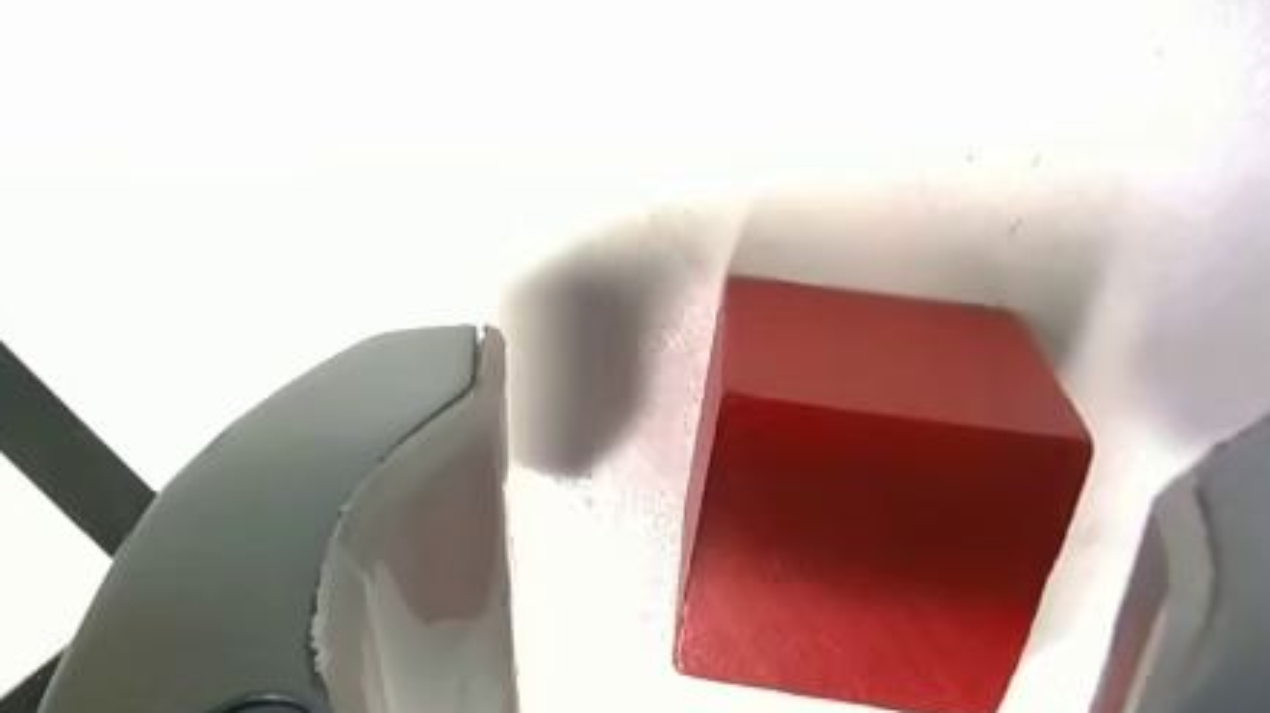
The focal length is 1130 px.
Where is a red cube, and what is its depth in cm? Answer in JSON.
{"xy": [893, 445], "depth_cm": 12.2}
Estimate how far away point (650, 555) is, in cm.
18.2
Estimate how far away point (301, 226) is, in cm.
16.7
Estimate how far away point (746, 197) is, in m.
0.153
